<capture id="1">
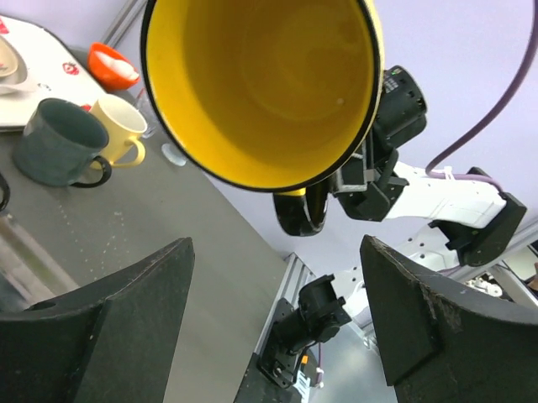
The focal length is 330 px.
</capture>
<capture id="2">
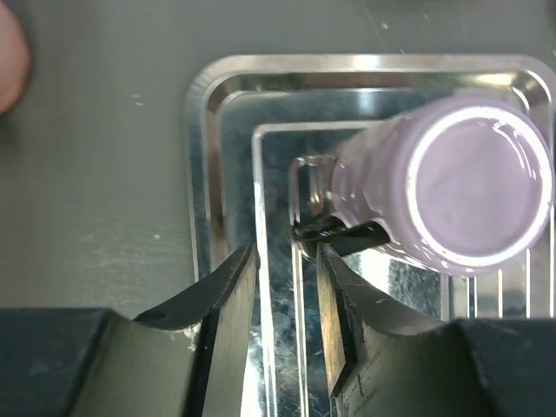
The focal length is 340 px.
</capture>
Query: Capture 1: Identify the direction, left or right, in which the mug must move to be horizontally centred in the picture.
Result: right
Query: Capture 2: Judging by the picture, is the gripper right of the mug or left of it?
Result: left
